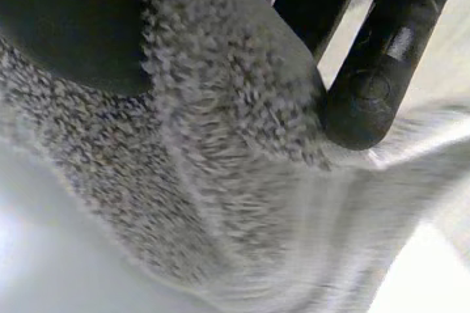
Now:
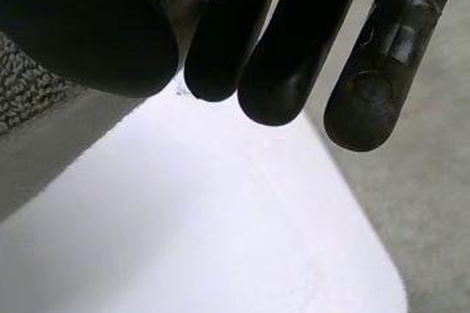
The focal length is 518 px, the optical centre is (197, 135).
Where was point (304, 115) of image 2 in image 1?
[413, 265]
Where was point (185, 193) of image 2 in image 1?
out of view
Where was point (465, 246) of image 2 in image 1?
out of view
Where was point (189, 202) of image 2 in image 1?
out of view
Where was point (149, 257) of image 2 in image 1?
out of view
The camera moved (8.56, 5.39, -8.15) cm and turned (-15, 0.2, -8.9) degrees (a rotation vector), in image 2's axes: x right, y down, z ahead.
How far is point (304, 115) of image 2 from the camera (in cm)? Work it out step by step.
Same point in image 1: (413, 265)
Lens distortion: small
Without the rotation = (413, 265) rotated by (15, -0.2, 8.9) degrees = (391, 157)
Shift in x = 391 - 304 = 87 px
Pixels from centre = 391 - 197 = 194 px
Depth = (focal length * move right - pixels from centre * move ahead) / shift = (518 * 8.56 - 194 * (-8.15)) / 87 = (4434.08 - (-1581.1)) / 87 = 6015.18 / 87 = 69.1 cm
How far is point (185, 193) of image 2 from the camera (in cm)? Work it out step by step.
Same point in image 1: out of view, so can't triangulate
Estimated depth ~ 43.1 cm
